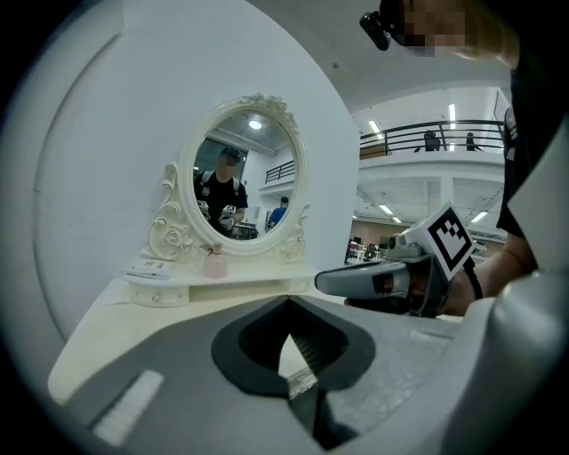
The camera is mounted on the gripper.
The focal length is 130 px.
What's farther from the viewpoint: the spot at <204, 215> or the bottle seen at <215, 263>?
spot at <204, 215>
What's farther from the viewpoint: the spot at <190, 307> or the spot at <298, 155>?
spot at <298, 155>
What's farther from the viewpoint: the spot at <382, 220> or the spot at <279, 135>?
spot at <382, 220>
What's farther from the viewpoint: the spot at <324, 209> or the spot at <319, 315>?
spot at <324, 209>
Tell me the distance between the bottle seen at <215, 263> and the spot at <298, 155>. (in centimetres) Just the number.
58.3
